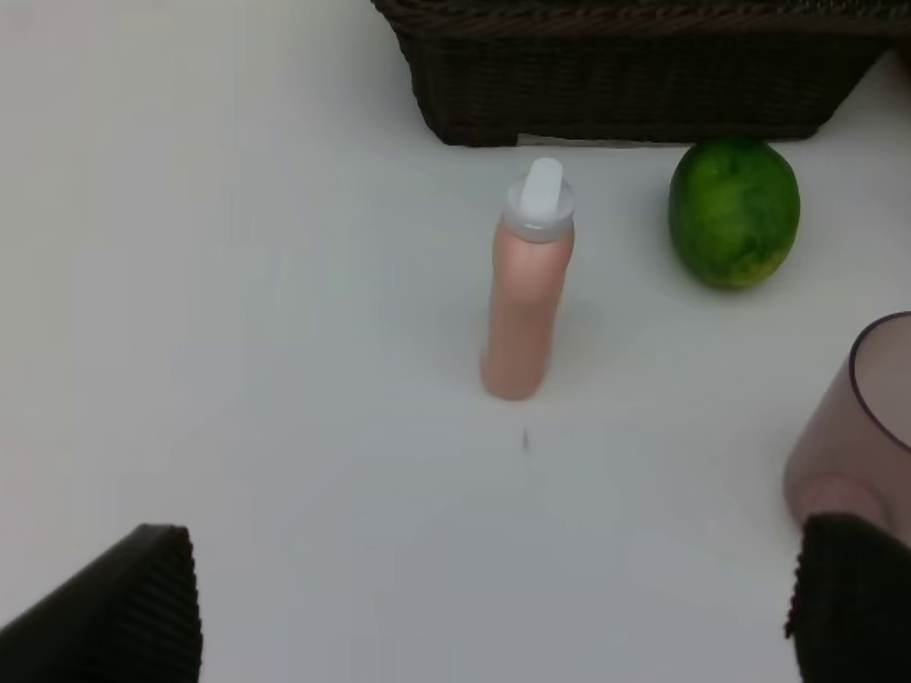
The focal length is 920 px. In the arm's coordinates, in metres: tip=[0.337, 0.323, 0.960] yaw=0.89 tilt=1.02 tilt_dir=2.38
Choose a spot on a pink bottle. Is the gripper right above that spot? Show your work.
Pink bottle: pixel (526, 304)
Spot straight below the gripper: below the picture
Error right in the picture: about 0.044 m
Error up in the picture: about 0.175 m
Picture right, in the arm's axes = (cos(yaw), sin(yaw)) = (cos(0.89), sin(0.89)) = (0.629, 0.777)
Picture up, in the arm's axes = (-sin(yaw), cos(yaw)) = (-0.777, 0.629)
Move = error right * picture right + error up * picture up = 0.044 * (0.629, 0.777) + 0.175 * (-0.777, 0.629) = (-0.108, 0.144) m
Goal = tip + move = (0.337, 0.323) + (-0.108, 0.144) = (0.229, 0.467) m
Length of the move = sqrt((-0.108)^2 + 0.144^2) = 0.180 m
Lined up (within 0.02 m)? 0.180 >= 0.02, so no
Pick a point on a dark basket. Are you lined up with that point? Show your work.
Dark basket: pixel (644, 61)
Spot straight below the gripper: below the picture
Error right in the picture: about 0.114 m
Error up in the picture: about 0.339 m
Picture right, in the arm's axes = (cos(yaw), sin(yaw)) = (cos(0.89), sin(0.89)) = (0.629, 0.777)
Picture up, in the arm's axes = (-sin(yaw), cos(yaw)) = (-0.777, 0.629)
Move = error right * picture right + error up * picture up = 0.114 * (0.629, 0.777) + 0.339 * (-0.777, 0.629) = (-0.192, 0.302) m
Goal = tip + move = (0.337, 0.323) + (-0.192, 0.302) = (0.145, 0.625) m
Length of the move = sqrt((-0.192)^2 + 0.302^2) = 0.358 m
Lined up (within 0.02 m)? 0.358 >= 0.02, so no
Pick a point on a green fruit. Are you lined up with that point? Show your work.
Green fruit: pixel (734, 213)
Spot straight below the gripper: below the picture
Error right in the picture: about 0.151 m
Error up in the picture: about 0.249 m
Picture right, in the arm's axes = (cos(yaw), sin(yaw)) = (cos(0.89), sin(0.89)) = (0.629, 0.777)
Picture up, in the arm's axes = (-sin(yaw), cos(yaw)) = (-0.777, 0.629)
Move = error right * picture right + error up * picture up = 0.151 * (0.629, 0.777) + 0.249 * (-0.777, 0.629) = (-0.098, 0.274) m
Goal = tip + move = (0.337, 0.323) + (-0.098, 0.274) = (0.239, 0.597) m
Length of the move = sqrt((-0.098)^2 + 0.274^2) = 0.291 m
Lined up (within 0.02 m)? 0.291 >= 0.02, so no
